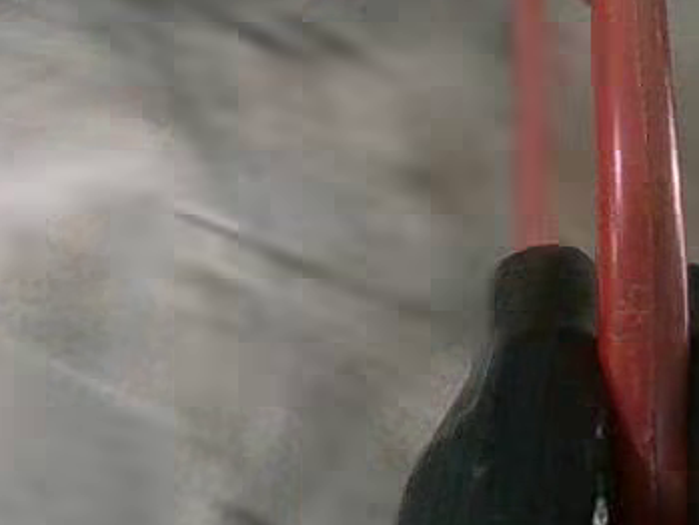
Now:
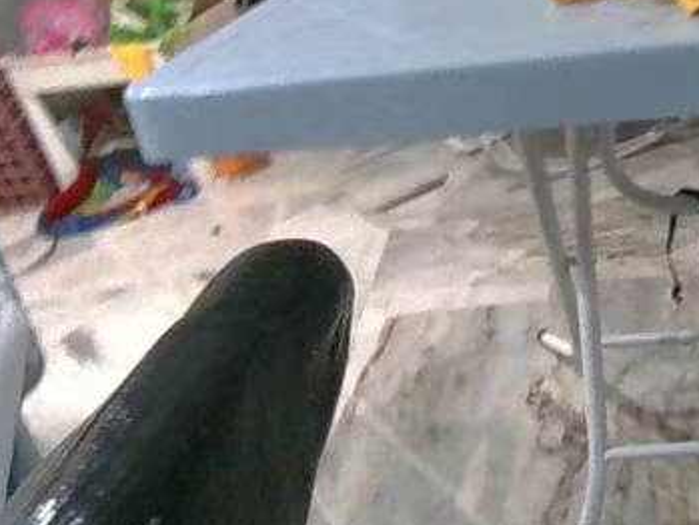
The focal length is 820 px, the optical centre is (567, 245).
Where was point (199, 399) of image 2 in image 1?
on the gripper
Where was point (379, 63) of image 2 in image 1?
out of view
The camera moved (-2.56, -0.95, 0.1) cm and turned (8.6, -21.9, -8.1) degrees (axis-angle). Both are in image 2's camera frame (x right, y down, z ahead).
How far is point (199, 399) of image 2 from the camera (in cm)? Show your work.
Same point in image 1: it moves with the camera, so can't triangulate
Depth by eye ≈ 6.7 cm
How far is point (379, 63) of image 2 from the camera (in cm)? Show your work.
Same point in image 1: out of view, so can't triangulate
Depth by eye ≈ 44.0 cm
